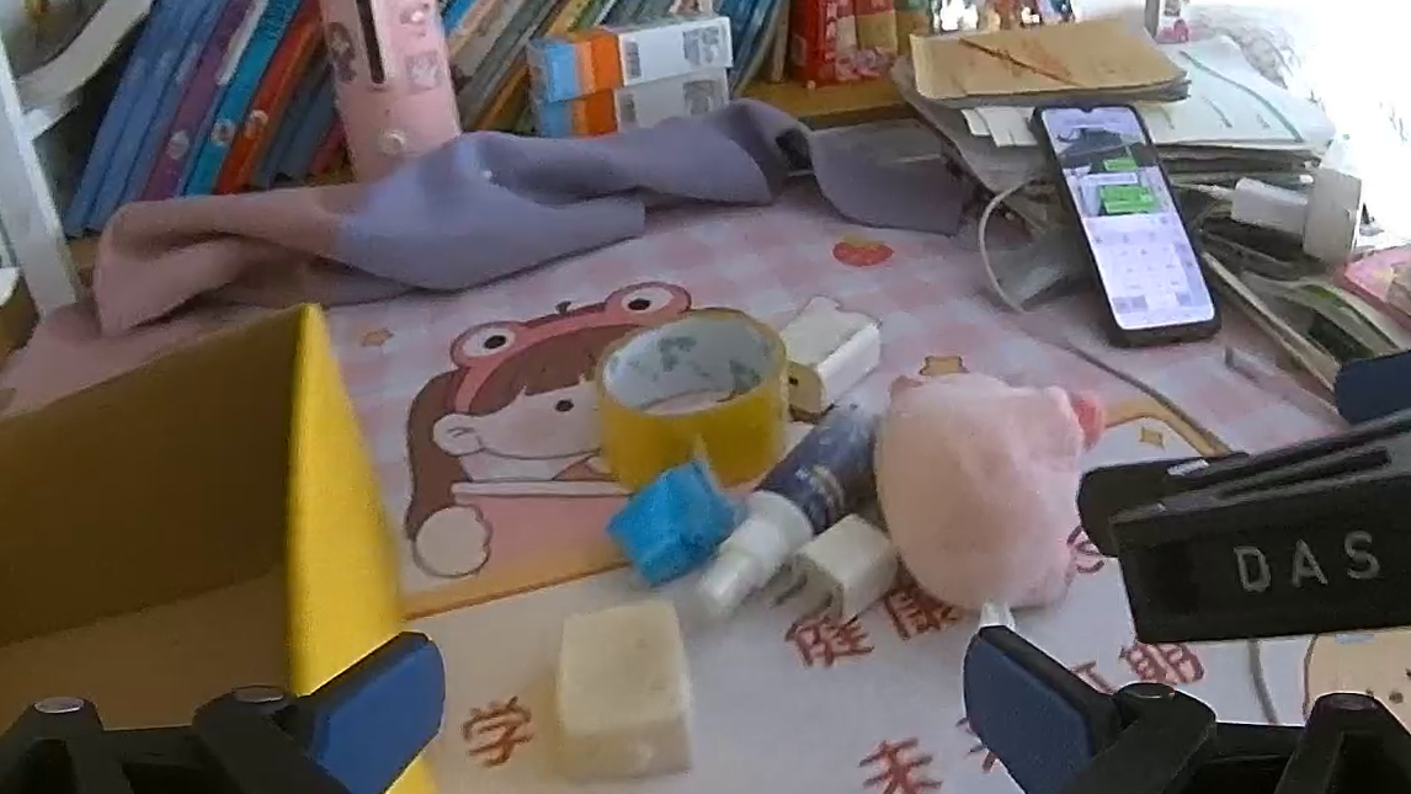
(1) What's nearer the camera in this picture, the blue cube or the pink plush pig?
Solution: the pink plush pig
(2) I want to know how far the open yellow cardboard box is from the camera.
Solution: 12.5 inches
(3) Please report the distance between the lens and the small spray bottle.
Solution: 13.4 inches
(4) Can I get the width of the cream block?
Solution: 1.7 inches
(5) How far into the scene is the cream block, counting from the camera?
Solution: 10.9 inches
